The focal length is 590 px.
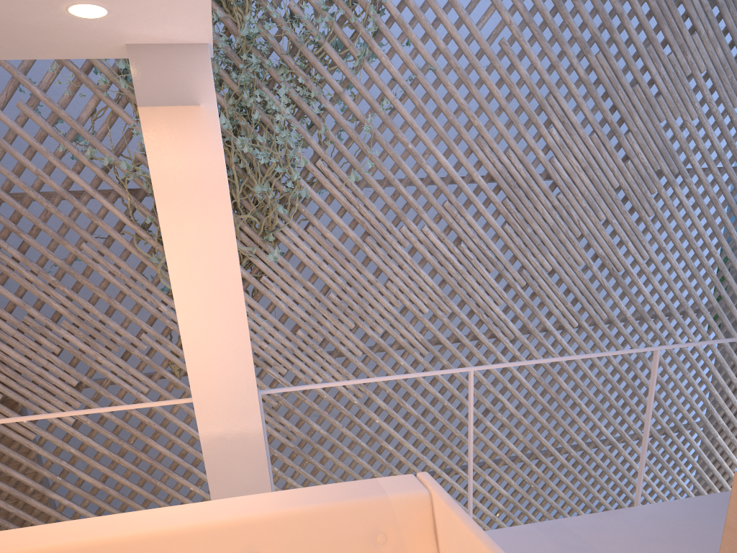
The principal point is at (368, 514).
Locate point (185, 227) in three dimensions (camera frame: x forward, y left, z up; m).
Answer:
(1.22, 0.38, 0.59)

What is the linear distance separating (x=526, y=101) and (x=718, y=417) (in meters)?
2.41

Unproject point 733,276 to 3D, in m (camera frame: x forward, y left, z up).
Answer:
(3.73, -2.30, 1.50)

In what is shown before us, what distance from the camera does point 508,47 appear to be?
2.75 m

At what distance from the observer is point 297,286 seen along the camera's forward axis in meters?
2.83

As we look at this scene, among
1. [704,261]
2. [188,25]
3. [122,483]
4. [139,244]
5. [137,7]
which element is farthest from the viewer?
[139,244]

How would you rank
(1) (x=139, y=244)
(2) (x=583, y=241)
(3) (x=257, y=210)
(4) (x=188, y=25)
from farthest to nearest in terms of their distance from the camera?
(2) (x=583, y=241), (1) (x=139, y=244), (3) (x=257, y=210), (4) (x=188, y=25)

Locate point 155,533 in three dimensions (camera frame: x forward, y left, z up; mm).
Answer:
(1080, 389, -35)

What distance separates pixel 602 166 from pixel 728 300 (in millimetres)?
1277

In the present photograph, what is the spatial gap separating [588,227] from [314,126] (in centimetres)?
156

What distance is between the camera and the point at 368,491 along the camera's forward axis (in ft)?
3.89

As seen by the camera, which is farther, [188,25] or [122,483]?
[122,483]

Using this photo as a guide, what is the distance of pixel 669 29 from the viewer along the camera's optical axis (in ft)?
9.74

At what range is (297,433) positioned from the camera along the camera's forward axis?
311 cm

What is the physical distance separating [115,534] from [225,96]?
7.36 feet

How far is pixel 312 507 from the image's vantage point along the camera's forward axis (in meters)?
1.13

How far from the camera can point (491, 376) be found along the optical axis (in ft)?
15.4

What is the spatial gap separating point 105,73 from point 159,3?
1801 millimetres

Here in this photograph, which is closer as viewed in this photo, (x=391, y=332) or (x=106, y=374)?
(x=106, y=374)

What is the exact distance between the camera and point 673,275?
4.70 m

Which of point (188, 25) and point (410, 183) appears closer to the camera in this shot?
point (188, 25)

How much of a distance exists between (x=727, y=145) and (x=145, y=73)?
360 centimetres

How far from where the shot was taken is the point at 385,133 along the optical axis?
3.87 metres
